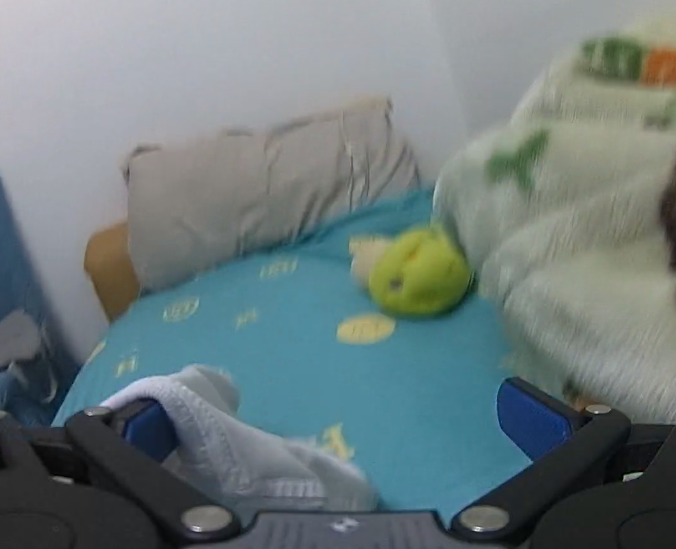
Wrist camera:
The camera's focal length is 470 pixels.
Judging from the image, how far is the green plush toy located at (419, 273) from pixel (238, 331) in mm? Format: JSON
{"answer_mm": 276}
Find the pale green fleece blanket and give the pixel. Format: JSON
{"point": [627, 257]}
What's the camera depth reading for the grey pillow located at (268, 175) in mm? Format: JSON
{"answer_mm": 994}
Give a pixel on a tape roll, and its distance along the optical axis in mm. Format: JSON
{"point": null, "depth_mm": null}
